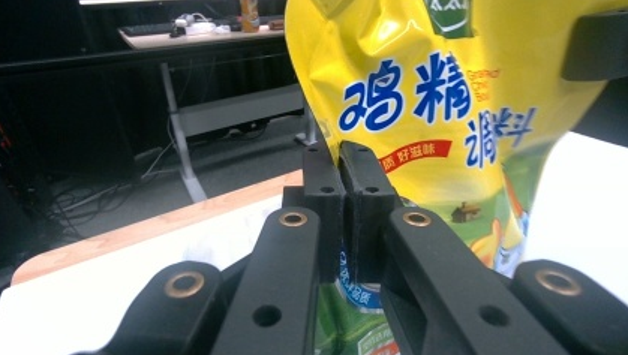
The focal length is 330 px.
depth of the surface at 152,51 (feet): 3
camera-nearest of the pouch at 436,95 and the surface at 42,165: pouch at 436,95
farther from lens, the surface at 260,89 or the surface at 125,208: surface at 260,89
closer one (the surface at 69,195, the surface at 547,111): surface at 547,111
depth at the surface at 51,234 (feet): 4
the pouch at 436,95 distance from the surface at 152,51 (feet): 3
